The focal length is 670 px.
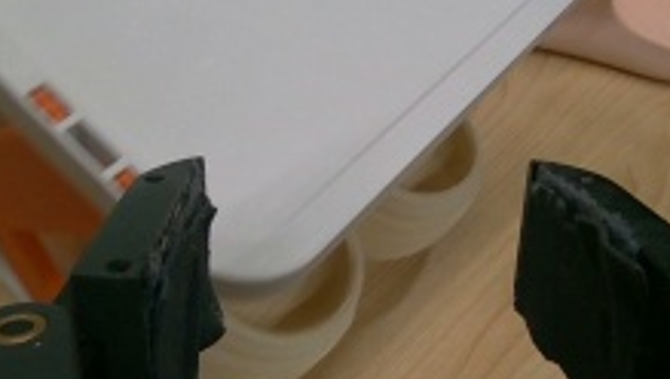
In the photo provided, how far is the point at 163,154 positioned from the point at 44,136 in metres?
0.025

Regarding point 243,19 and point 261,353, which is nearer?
point 243,19

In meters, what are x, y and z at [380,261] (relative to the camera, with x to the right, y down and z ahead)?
(0.023, 0.037, 0.342)

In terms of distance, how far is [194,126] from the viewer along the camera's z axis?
14.6 centimetres

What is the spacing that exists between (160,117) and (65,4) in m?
0.037

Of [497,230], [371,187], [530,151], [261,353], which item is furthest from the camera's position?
[530,151]

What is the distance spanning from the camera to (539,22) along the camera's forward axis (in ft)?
0.641

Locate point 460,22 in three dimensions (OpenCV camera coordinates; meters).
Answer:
(0.034, -0.046, 0.186)

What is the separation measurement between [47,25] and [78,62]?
0.040 ft

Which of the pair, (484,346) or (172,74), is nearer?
(172,74)

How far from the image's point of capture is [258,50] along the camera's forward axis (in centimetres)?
16.2

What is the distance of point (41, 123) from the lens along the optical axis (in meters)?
0.135

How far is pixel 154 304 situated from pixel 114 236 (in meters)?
0.011

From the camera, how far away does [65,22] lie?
0.489ft

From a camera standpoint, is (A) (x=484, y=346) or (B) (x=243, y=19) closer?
(B) (x=243, y=19)

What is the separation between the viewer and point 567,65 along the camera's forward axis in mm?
465

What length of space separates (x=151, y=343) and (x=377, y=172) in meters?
0.087

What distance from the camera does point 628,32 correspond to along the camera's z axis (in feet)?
1.511

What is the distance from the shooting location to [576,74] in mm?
463

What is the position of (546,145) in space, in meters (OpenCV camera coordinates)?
(0.130, -0.027, 0.420)

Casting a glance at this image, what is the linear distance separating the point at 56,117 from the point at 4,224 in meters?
0.107

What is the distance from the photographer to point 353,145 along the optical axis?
155mm

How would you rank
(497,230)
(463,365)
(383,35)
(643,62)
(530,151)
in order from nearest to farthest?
(383,35) < (463,365) < (497,230) < (530,151) < (643,62)
